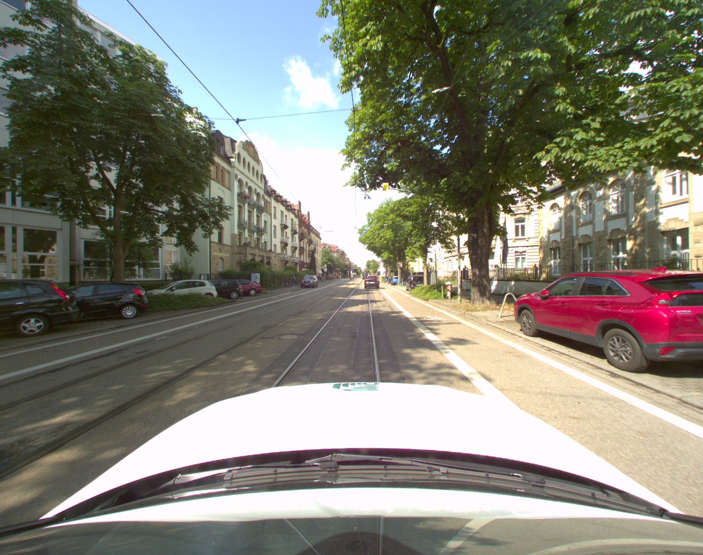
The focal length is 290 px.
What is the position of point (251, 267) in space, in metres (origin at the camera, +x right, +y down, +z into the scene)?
(-11.16, -1.10, 31.87)

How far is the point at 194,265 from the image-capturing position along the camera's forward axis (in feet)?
100

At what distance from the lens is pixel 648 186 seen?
15.1 m

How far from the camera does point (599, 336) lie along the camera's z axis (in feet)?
17.1

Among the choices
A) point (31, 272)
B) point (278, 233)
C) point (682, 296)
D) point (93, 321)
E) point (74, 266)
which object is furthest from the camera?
point (278, 233)

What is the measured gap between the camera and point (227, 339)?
23.4ft

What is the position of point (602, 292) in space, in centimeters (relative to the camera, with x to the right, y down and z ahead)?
(501, 29, 571)

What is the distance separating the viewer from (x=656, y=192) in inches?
578

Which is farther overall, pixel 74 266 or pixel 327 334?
pixel 74 266

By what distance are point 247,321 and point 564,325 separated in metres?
8.92

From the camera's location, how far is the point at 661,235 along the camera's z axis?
1462cm

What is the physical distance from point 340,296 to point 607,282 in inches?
672

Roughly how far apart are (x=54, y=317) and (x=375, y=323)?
30.5 feet

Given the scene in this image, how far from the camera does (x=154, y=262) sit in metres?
23.7

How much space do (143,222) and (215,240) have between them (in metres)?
19.3

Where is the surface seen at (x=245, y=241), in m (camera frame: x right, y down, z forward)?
(-14.50, -4.80, 38.84)

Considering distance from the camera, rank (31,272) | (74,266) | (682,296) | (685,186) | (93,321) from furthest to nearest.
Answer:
1. (74,266)
2. (31,272)
3. (685,186)
4. (93,321)
5. (682,296)

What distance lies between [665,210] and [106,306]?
2562cm

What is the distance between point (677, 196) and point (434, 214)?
1463 centimetres

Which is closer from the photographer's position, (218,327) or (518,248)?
(218,327)

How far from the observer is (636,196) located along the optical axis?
51.3 feet

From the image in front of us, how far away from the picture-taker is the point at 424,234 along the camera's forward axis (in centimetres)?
2358
